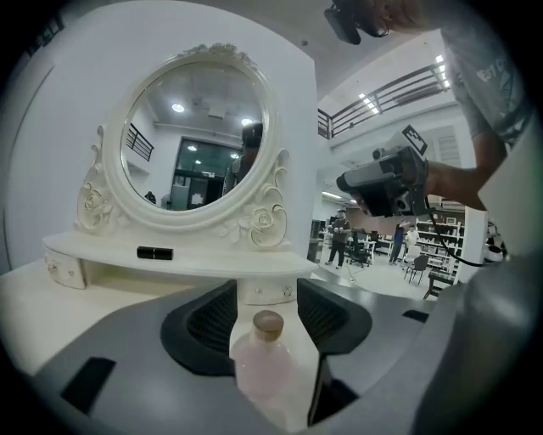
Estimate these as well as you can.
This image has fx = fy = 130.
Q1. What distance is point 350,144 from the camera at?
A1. 80 inches or so.

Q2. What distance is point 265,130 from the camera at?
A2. 14 inches or so.

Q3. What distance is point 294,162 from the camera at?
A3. 17 inches or so.

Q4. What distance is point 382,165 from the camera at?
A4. 6 inches or so.

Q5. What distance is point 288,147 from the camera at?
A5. 17 inches or so.

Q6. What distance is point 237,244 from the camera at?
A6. 14 inches or so.

